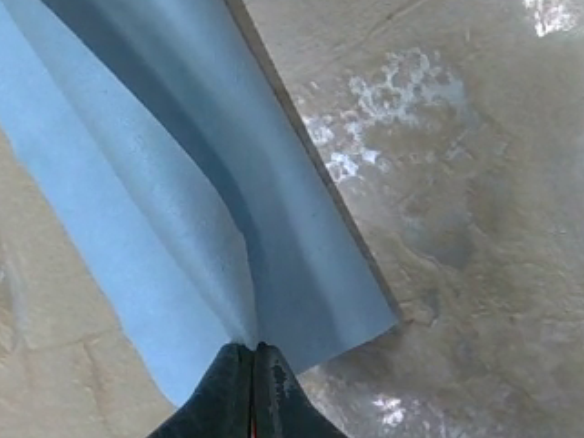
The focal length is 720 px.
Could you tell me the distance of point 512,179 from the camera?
0.155 m

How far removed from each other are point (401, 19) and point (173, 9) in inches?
1.90

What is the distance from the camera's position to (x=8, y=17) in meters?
0.181

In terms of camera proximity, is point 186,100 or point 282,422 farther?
point 186,100

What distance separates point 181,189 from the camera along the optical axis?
0.153 metres

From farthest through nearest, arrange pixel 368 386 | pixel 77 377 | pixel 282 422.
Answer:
pixel 77 377
pixel 368 386
pixel 282 422

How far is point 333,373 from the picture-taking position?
0.173 metres

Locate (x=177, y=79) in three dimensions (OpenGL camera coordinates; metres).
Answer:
(-0.025, 0.030, -0.156)

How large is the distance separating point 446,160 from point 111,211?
83 mm

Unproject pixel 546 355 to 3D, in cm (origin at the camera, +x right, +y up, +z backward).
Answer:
(5.6, -3.0, -15.9)

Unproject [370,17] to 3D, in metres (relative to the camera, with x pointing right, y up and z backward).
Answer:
(0.017, 0.043, -0.158)

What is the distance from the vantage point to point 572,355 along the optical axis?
0.157m

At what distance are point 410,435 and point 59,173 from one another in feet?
0.362

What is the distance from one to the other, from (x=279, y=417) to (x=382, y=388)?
0.076m

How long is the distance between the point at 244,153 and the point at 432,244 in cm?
4.6

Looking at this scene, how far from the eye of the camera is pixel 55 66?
0.163 m

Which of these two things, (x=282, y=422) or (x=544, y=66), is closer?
(x=282, y=422)

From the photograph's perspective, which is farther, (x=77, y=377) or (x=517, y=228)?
(x=77, y=377)

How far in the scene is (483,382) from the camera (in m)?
0.164

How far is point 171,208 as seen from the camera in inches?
6.05

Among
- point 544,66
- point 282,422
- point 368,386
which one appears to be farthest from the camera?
point 368,386

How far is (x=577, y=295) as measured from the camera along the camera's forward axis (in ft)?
0.509
